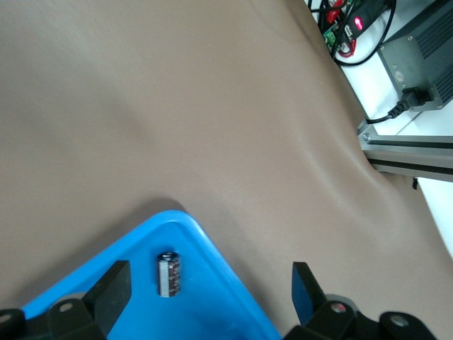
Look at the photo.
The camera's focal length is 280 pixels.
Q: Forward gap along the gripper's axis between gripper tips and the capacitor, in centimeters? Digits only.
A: 17.1
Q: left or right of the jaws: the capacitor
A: left
